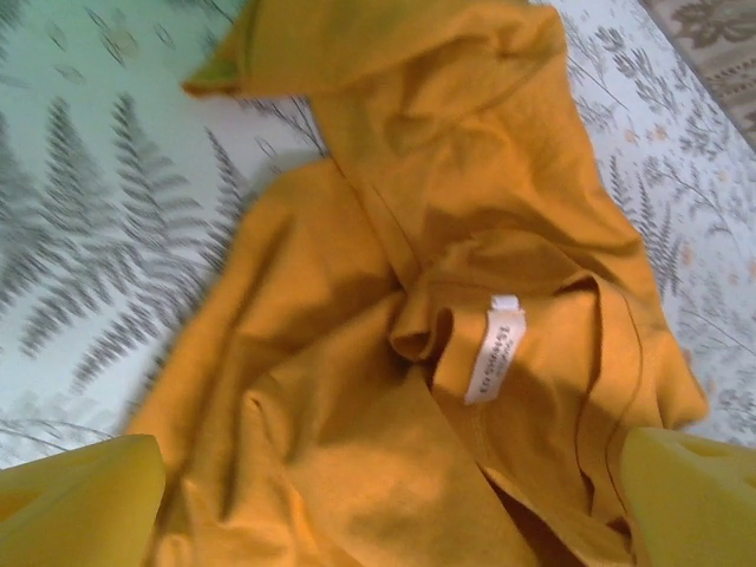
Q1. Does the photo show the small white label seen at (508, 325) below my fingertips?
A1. no

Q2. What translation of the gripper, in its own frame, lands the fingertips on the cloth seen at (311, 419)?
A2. left by 2.5 cm, then down by 3.3 cm, then forward by 4.5 cm

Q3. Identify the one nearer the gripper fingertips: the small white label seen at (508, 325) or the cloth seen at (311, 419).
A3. the cloth

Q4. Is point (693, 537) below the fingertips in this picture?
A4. yes

